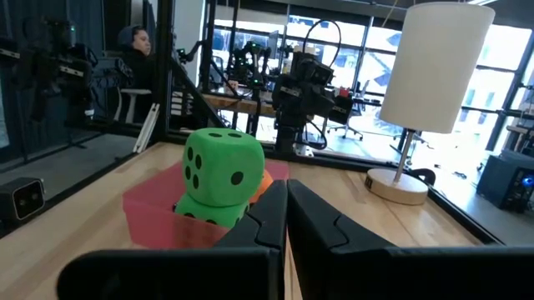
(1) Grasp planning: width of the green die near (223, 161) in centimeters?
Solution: Somewhere near 10.0 cm.
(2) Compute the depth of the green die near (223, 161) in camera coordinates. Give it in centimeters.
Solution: Roughly 30.0 cm from the viewpoint.
